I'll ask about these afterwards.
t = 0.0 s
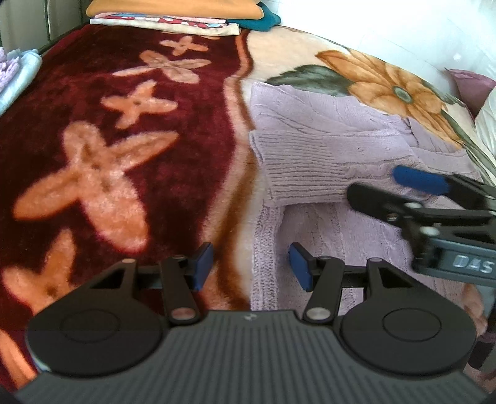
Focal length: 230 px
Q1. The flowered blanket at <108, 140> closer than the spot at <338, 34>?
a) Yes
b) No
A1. a

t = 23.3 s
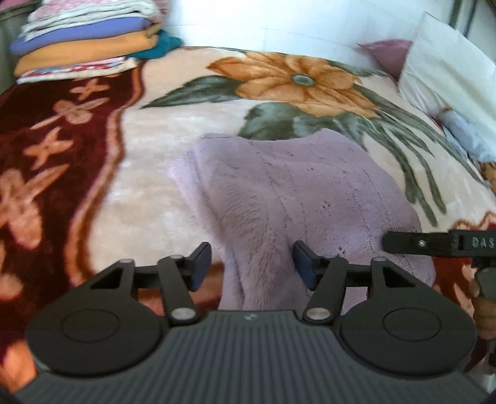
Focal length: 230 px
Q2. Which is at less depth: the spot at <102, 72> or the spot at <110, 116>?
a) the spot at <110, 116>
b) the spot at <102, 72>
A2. a

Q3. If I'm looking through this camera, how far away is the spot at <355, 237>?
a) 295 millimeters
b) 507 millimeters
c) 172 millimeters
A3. c

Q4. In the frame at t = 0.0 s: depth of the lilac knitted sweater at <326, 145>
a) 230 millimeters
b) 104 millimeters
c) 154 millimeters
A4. a

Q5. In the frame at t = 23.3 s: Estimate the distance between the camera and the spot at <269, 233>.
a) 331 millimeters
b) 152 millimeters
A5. b

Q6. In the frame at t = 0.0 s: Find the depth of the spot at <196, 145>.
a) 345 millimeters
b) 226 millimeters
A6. b

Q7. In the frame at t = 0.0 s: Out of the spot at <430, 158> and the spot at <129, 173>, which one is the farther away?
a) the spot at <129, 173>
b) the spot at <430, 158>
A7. b

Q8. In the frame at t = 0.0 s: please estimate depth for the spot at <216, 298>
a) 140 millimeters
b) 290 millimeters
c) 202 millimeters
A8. a

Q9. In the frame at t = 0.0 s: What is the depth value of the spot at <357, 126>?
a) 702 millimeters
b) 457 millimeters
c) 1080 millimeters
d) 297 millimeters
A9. d

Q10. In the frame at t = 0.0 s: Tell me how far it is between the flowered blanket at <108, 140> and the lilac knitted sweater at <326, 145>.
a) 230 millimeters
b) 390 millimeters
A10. a

